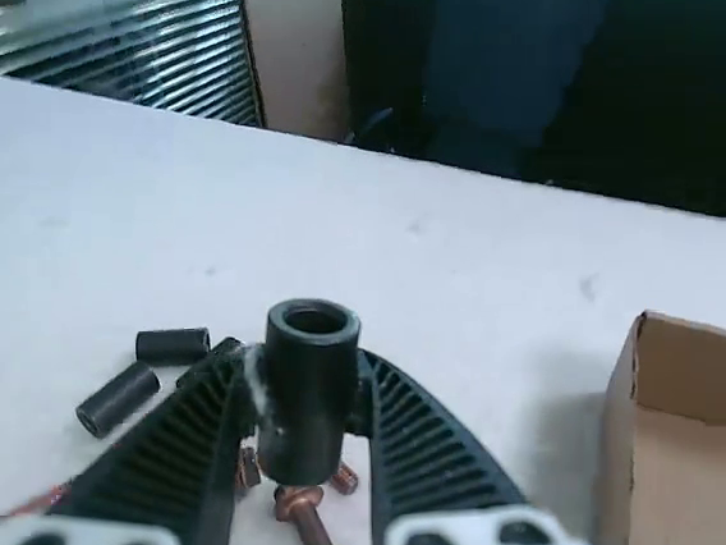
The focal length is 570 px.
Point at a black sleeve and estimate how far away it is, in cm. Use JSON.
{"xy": [311, 370], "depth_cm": 11.6}
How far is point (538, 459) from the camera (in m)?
0.251
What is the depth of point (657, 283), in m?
0.356
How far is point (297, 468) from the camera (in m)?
0.128
